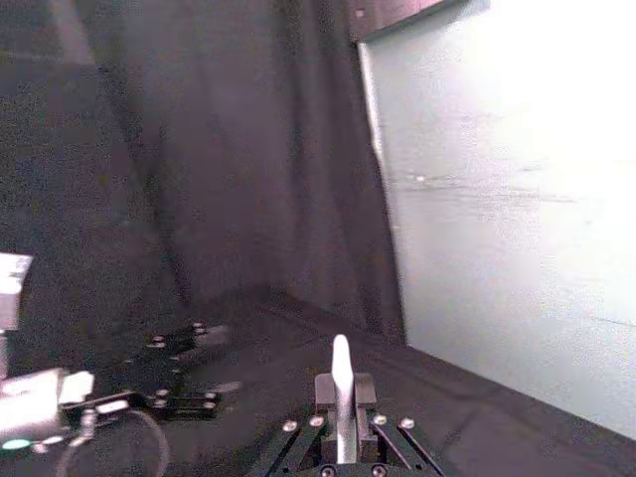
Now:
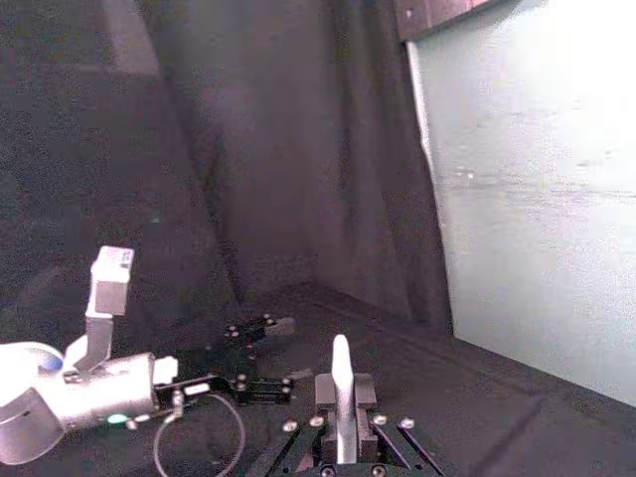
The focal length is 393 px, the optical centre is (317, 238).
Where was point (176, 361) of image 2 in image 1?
[91, 376]
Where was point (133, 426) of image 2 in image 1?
[42, 450]
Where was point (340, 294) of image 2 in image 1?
[289, 298]
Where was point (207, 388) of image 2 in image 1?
[124, 405]
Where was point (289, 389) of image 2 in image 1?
[214, 404]
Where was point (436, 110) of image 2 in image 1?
[388, 112]
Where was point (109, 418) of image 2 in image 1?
[6, 444]
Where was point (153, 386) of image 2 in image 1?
[61, 405]
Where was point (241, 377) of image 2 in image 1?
[162, 392]
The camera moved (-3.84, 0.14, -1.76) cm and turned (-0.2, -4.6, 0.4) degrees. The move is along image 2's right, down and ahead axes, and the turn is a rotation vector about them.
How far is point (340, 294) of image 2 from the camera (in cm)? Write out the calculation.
Same point in image 1: (289, 298)
Lens distortion: small
With the camera's turn undone = (289, 298) rotated by (0.2, 4.6, -0.4) degrees = (321, 297)
Disparity in x = 321 - 340 = -19 px
Pixels from centre = 321 - 317 = 4 px
Depth = (focal length * move right - pixels from centre * move ahead) / disparity = (393 * (-3.84) - 4 * (-1.76)) / (-19) = (-1509.12 - (-7.04)) / (-19) = -1502.08 / (-19) = 79.1 cm
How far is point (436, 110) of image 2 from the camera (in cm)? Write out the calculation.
Same point in image 1: (388, 112)
Lens distortion: small
With the camera's turn undone = (388, 112) rotated by (0.2, 4.6, -0.4) degrees = (420, 108)
Disparity in x = 420 - 436 = -16 px
Pixels from centre = 420 - 317 = 103 px
Depth = (focal length * move right - pixels from centre * move ahead) / disparity = (393 * (-3.84) - 103 * (-1.76)) / (-16) = (-1509.12 - (-181.28)) / (-16) = -1327.84 / (-16) = 83.0 cm
